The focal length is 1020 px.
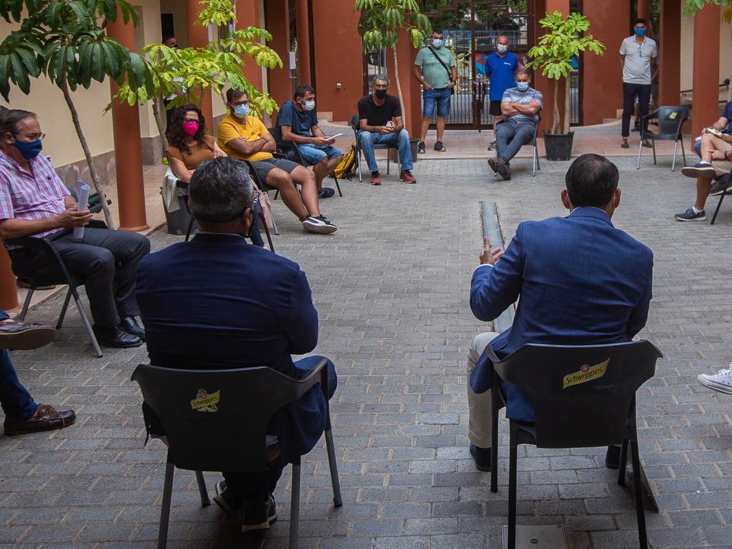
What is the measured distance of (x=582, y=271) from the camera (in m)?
3.50

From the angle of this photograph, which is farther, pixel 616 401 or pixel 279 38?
pixel 279 38

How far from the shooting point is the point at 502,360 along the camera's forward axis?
11.2ft

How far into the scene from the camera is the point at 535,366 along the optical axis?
10.8ft

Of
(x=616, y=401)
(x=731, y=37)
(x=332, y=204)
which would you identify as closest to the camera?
(x=616, y=401)

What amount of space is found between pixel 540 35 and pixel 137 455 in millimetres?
14803

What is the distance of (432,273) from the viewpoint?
8.02 m

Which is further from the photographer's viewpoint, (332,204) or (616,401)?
(332,204)

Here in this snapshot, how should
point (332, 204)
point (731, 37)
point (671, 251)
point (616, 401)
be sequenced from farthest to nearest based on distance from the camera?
point (731, 37)
point (332, 204)
point (671, 251)
point (616, 401)

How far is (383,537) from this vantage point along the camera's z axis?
3.74 metres

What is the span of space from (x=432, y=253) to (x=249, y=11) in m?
8.07

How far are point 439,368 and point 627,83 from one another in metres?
11.3

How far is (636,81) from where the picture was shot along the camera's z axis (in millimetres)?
15690

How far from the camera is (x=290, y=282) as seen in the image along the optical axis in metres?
3.44

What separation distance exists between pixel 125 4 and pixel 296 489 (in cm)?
508

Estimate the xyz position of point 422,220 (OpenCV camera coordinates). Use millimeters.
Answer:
(579, -554, 10487)

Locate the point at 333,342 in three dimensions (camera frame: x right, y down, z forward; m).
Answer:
(-0.19, 0.41, 6.26)

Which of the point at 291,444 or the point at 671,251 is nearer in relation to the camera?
the point at 291,444

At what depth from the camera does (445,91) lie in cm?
1609

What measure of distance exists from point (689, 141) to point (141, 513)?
578 inches

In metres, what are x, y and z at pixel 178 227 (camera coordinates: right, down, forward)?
(-1.74, -0.44, 9.70)

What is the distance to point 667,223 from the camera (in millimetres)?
9835

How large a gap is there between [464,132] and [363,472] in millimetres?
15819
